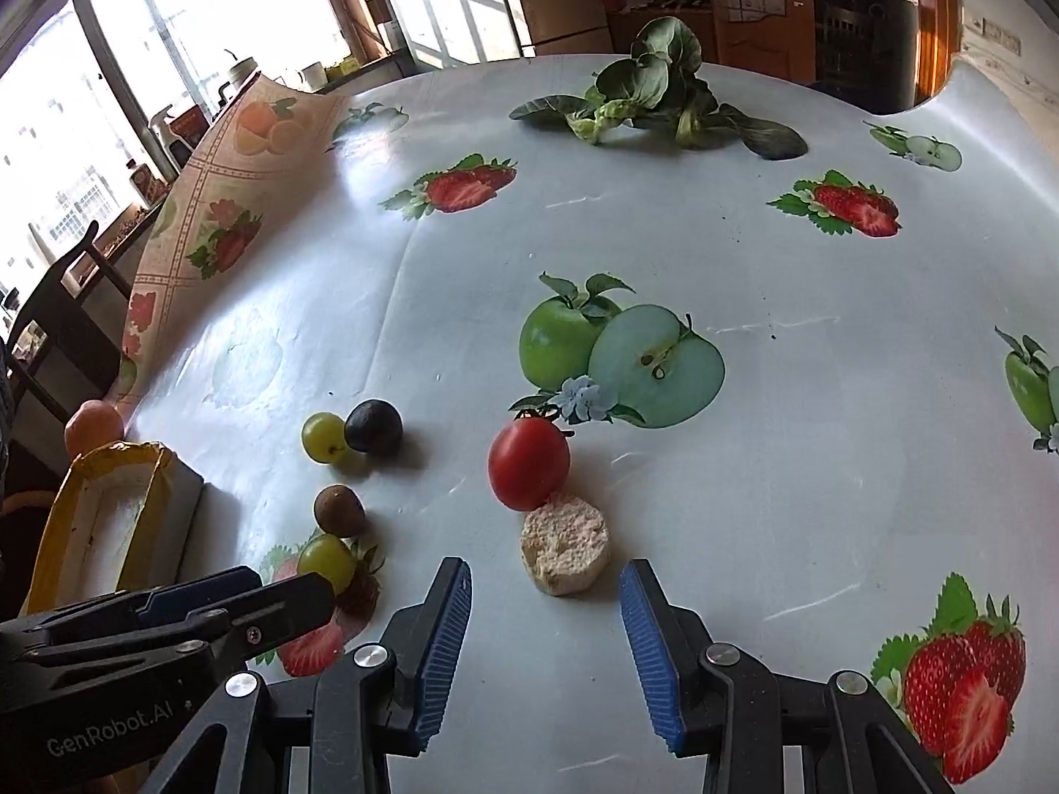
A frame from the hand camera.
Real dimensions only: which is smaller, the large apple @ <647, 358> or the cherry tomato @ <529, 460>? the cherry tomato
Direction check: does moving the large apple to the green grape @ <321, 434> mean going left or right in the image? left
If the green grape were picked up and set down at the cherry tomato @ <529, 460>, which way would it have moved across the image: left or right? right
